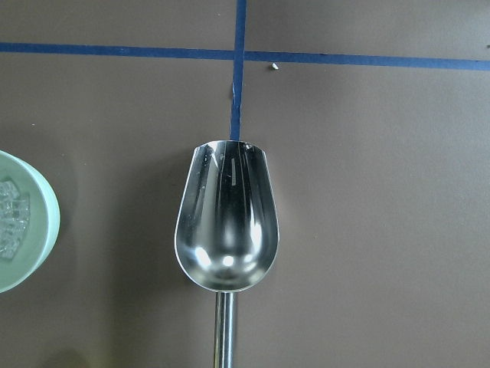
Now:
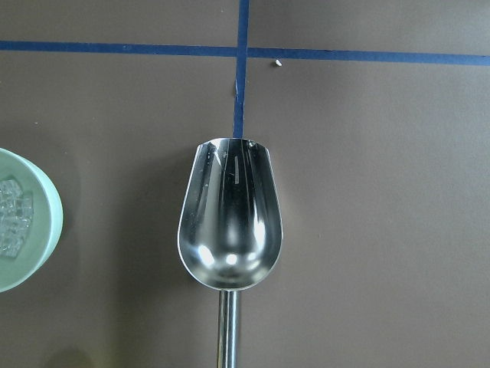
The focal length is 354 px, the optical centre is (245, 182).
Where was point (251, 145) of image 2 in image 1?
[248, 147]
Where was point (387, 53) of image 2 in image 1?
[382, 57]
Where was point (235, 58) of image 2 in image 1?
[232, 61]
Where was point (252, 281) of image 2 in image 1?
[248, 283]
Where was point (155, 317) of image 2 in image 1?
[151, 319]
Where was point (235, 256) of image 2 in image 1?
[232, 258]
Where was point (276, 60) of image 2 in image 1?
[272, 63]
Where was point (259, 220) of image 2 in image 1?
[255, 222]
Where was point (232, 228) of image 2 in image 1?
[229, 229]
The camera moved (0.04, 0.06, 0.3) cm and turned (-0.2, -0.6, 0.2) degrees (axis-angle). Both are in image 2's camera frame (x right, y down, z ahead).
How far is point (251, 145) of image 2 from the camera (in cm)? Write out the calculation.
Match in image 1: (248, 147)
Lens distortion: small
With the camera's turn undone = (248, 147) rotated by (0.2, 0.6, -0.2) degrees = (252, 146)
Shift in x = 252 - 251 = 1 px, too small to triangulate
Estimated depth ≈ 35.9 cm
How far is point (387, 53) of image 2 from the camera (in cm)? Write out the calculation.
Match in image 1: (382, 57)
Lens distortion: small
With the camera's turn undone = (382, 57) rotated by (0.2, 0.6, -0.2) degrees = (386, 55)
Shift in y = 55 - 53 = 2 px, too small to triangulate
Estimated depth ≈ 36.9 cm
